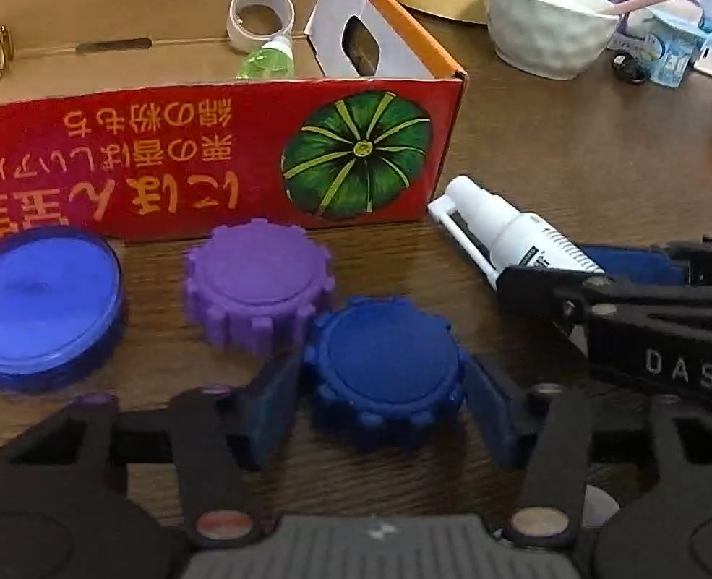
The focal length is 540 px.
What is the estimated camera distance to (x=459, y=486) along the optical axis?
154 millimetres

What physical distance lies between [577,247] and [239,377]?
134 mm

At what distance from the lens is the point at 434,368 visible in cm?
15.3

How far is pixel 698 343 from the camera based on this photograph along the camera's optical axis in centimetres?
10.4

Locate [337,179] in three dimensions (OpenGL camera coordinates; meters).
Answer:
(-0.007, 0.043, -0.207)

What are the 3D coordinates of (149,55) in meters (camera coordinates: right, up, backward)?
(-0.146, 0.159, -0.331)

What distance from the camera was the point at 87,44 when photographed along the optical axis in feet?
1.078

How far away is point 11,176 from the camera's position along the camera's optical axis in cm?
16.2

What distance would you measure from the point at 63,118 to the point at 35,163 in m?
0.022

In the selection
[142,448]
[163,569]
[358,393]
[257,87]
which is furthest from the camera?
[257,87]

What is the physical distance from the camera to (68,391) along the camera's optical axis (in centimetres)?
15.7

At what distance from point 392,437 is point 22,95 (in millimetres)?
306

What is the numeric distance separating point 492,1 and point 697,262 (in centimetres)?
29.7

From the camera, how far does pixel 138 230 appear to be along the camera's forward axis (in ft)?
0.653

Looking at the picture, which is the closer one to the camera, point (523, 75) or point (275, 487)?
point (275, 487)

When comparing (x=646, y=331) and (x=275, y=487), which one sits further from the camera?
(x=275, y=487)

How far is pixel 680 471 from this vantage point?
0.220 ft

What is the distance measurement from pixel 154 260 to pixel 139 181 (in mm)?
33

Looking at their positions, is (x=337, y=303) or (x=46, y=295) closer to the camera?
(x=46, y=295)

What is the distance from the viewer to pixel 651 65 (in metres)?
0.433

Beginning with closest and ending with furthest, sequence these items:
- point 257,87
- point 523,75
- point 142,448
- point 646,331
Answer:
point 142,448
point 646,331
point 257,87
point 523,75

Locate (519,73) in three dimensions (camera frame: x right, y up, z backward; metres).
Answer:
(0.128, 0.169, -0.386)

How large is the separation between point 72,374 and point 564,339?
178 mm
